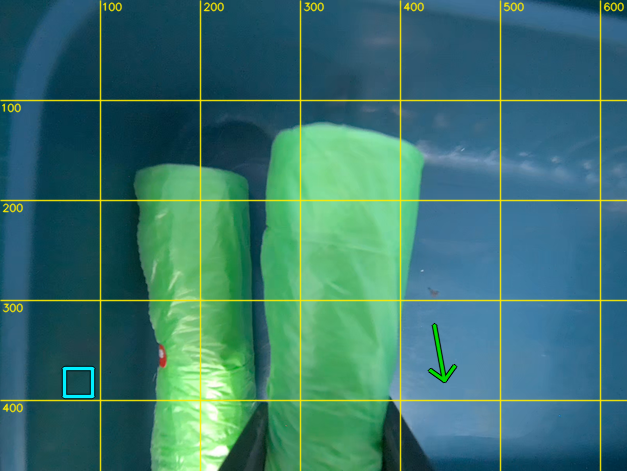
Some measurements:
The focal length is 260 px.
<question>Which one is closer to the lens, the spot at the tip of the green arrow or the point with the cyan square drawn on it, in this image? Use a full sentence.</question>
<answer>Looking at the spot at the tip of the green arrow and the point with the cyan square drawn on it, the camera sits closer to the point with the cyan square drawn on it.</answer>
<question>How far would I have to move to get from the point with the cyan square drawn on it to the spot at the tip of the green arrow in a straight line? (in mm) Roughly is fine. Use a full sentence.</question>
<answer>The real-world distance between the point with the cyan square drawn on it and the spot at the tip of the green arrow is approximately 180 mm.</answer>
